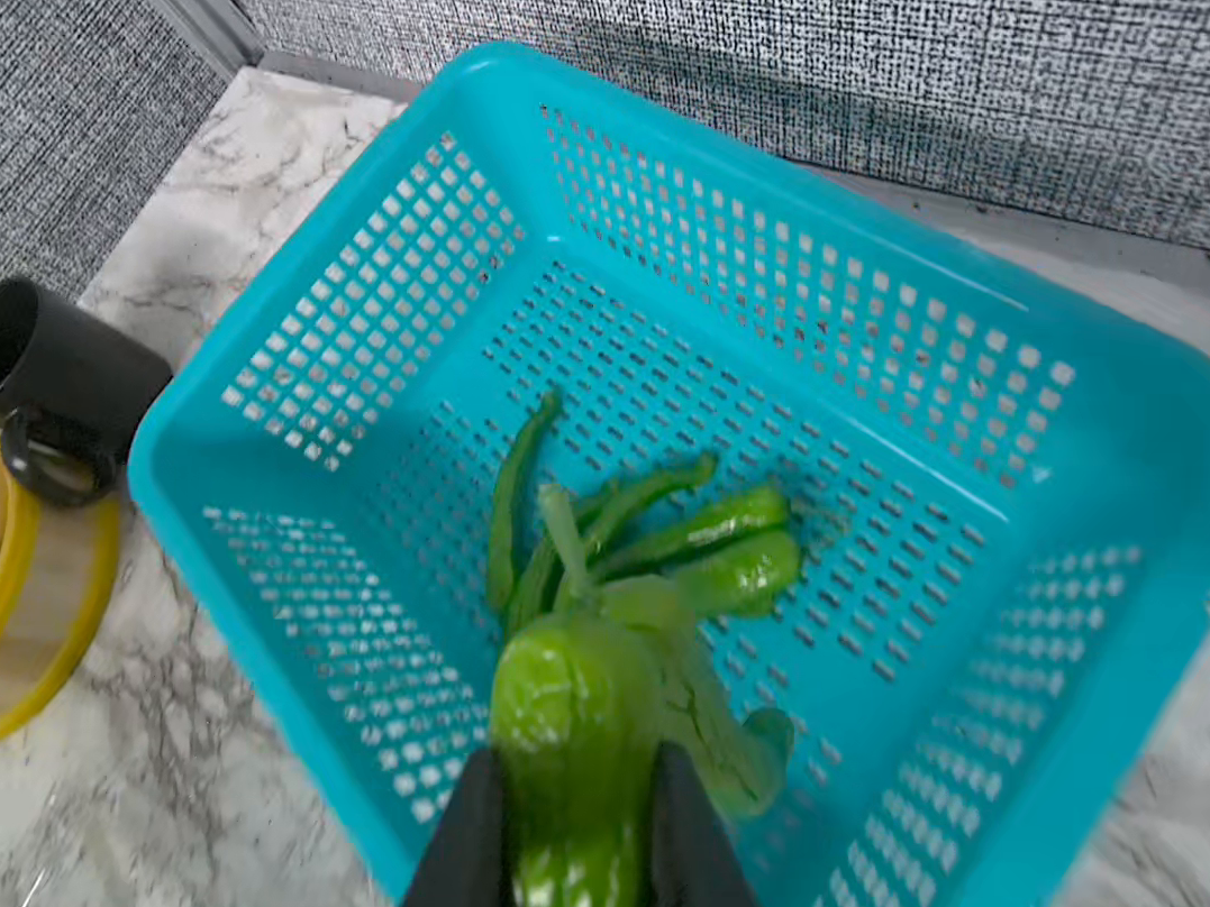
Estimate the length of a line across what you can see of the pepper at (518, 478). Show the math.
True size ≈ 8.9 cm
Endpoints: (488, 600), (537, 407)
Apparent size = √((537 − 488)² + (600 − 407)²) = 199 px
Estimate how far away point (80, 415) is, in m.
0.452
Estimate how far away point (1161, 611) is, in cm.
19.4
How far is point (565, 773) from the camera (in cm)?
8.5
